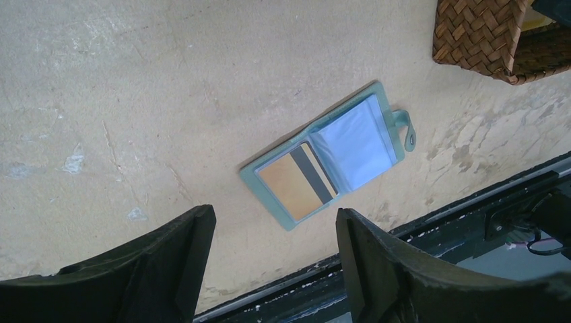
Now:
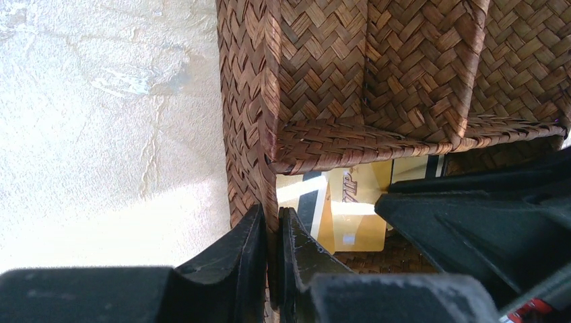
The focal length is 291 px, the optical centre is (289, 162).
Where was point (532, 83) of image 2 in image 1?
out of view
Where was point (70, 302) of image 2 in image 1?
on the gripper
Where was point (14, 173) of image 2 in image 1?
out of view
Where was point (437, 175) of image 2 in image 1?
out of view
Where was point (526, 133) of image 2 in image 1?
out of view
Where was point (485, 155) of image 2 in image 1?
out of view
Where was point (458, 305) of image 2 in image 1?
on the gripper
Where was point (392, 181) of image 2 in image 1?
out of view
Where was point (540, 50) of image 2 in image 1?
out of view
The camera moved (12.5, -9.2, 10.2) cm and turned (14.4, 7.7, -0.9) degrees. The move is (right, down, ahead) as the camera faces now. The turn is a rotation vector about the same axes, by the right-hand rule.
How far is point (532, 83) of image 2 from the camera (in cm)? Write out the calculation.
Same point in image 1: out of view, so can't triangulate
Depth by eye ~ 18.5 cm
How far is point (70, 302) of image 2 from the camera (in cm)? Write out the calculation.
Same point in image 1: it moves with the camera, so can't triangulate
Depth by eye ~ 3.0 cm
